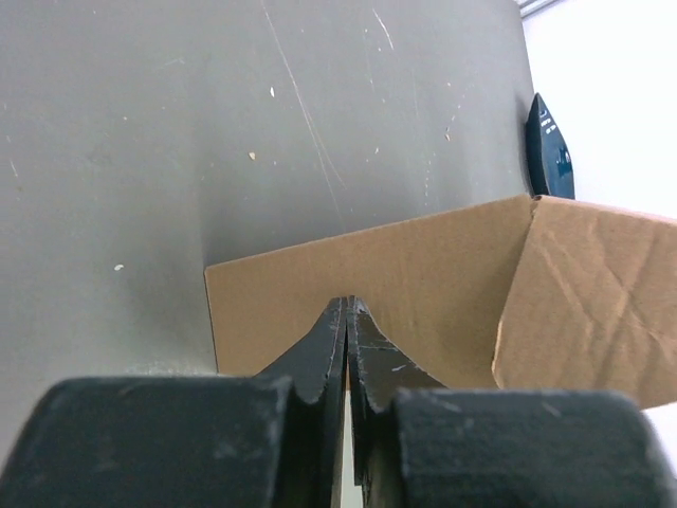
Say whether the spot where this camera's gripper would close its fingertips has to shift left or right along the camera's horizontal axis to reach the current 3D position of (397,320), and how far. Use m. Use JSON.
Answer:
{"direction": "right", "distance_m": 0.019}

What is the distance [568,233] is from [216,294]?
0.575ft

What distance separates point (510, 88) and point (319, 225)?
1.611 feet

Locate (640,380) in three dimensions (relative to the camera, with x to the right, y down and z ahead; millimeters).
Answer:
(77, 33, 107)

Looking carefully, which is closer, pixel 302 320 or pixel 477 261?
pixel 477 261

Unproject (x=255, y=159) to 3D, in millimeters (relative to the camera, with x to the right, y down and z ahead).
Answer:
(-58, -62, 270)

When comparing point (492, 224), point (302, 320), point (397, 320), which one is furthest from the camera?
point (302, 320)

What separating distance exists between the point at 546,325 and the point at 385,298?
55 millimetres

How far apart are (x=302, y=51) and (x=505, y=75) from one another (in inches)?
16.92

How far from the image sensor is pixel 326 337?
105 millimetres

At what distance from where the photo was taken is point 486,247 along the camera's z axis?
0.426ft

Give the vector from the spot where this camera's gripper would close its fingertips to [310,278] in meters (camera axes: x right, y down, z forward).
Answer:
(-0.015, -0.009, 0.028)

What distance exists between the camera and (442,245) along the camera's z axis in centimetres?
13.9

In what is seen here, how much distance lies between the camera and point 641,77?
2.166 feet

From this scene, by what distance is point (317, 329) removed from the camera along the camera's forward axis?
11.1 centimetres

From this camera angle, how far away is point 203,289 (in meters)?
0.232

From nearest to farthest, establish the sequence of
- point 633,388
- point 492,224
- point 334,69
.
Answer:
point 633,388, point 492,224, point 334,69

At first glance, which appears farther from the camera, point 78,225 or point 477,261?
point 78,225

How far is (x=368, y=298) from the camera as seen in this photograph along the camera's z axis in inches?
6.25

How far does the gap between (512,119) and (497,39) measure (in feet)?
0.413

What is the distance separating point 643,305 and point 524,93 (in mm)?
671

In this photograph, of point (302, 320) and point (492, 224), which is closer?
point (492, 224)

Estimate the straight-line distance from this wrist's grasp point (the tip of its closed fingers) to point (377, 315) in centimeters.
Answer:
1.4

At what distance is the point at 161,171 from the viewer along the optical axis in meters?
0.224

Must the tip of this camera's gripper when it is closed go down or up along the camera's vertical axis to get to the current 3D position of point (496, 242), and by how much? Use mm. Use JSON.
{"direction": "up", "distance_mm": 23}

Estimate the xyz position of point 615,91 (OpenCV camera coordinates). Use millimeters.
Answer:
(454, -273, 684)

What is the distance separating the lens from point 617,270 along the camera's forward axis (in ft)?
0.359
